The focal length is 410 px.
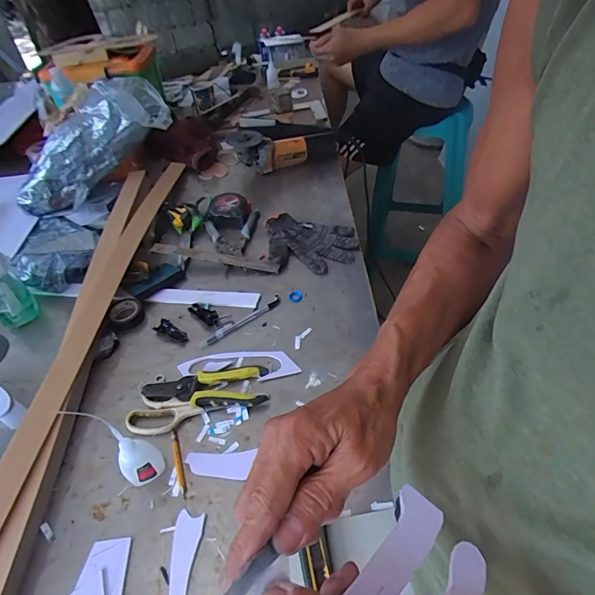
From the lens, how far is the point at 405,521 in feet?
0.817

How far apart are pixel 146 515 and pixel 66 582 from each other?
0.314 feet

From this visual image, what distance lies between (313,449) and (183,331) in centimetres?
47.2

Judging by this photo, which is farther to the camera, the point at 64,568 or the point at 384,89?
the point at 384,89

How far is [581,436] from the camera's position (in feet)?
0.737

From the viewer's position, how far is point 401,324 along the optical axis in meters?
0.328

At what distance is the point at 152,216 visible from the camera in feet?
2.838

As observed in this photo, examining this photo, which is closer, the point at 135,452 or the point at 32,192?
the point at 135,452

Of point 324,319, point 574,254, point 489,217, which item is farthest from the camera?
point 324,319

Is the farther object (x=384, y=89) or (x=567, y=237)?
(x=384, y=89)

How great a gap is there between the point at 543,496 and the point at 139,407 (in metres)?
0.513

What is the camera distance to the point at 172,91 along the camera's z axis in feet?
4.526

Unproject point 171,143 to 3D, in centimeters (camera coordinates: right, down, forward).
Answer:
(-32.7, -39.9, 104.8)

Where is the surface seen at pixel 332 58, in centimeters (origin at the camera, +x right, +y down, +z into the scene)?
(9.5, -65.0, 109.6)

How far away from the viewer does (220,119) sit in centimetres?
119.6

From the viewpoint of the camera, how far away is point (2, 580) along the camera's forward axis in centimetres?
43.0

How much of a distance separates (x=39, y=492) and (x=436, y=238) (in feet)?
1.771

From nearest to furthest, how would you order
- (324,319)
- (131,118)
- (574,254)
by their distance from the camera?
(574,254)
(324,319)
(131,118)

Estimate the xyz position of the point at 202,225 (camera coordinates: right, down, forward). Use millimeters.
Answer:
(-205, -157, 879)

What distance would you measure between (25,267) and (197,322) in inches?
13.47

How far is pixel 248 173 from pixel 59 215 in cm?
45.7

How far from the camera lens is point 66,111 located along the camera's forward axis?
0.979 metres

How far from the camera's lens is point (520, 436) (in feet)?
0.810
